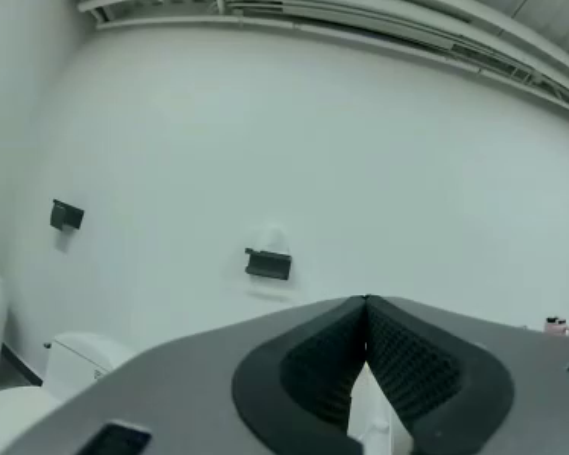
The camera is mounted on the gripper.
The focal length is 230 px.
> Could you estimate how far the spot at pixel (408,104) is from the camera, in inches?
The spot at pixel (408,104) sits about 41 in away.
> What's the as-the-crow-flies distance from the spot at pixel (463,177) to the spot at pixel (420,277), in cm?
Looks like 60 cm.
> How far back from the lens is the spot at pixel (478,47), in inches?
Approximately 34 in.
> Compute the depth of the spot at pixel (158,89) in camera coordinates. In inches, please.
The spot at pixel (158,89) sits about 49 in away.
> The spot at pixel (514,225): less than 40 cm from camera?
no
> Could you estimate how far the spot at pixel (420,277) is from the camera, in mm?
Estimated at 875 mm.
